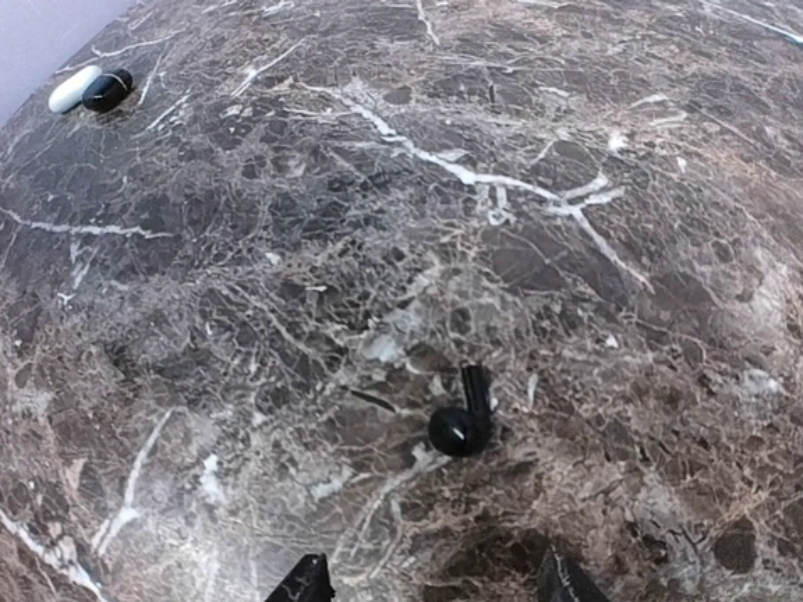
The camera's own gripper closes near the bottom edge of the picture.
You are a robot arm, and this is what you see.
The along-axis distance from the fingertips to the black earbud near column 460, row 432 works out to 4.8 cm.
